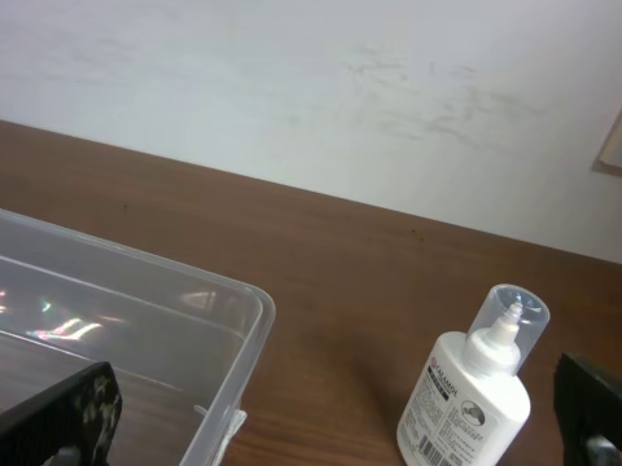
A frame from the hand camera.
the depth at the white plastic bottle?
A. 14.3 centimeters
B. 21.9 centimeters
B
